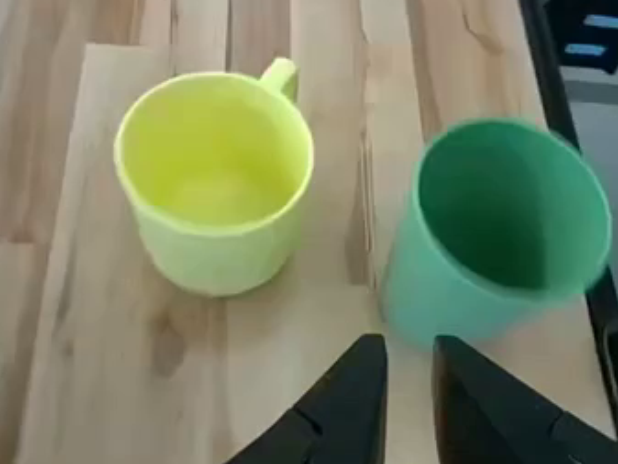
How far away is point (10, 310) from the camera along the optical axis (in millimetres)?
328

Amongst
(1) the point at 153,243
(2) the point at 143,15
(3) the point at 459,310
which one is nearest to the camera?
(3) the point at 459,310

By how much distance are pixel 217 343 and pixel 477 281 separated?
0.16 metres

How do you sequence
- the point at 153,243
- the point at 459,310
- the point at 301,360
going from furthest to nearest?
the point at 301,360
the point at 153,243
the point at 459,310

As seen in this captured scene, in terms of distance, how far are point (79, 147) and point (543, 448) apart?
366mm

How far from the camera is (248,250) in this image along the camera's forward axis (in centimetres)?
27.5

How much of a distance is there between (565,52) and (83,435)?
0.61m

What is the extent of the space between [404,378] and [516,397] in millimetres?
266

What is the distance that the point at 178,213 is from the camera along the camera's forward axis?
1.168 feet

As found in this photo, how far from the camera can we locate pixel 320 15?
460mm

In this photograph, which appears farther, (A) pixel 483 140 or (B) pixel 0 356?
(B) pixel 0 356

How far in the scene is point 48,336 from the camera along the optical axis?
0.32 meters

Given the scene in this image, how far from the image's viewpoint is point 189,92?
0.29 metres

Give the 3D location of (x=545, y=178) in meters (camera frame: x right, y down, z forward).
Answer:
(0.113, -0.025, 0.275)

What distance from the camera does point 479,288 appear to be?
0.23 meters

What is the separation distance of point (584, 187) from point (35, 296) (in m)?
0.29

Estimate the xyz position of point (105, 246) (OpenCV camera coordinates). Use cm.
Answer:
(-11.6, 0.9, 35.2)

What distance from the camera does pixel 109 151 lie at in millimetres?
382

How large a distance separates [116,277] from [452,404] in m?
0.29

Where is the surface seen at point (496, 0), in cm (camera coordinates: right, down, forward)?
(15.8, -19.4, 49.4)

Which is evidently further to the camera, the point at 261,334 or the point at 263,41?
the point at 263,41

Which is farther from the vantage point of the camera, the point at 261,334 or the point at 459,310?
the point at 261,334

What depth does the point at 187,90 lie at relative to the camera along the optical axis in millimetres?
293
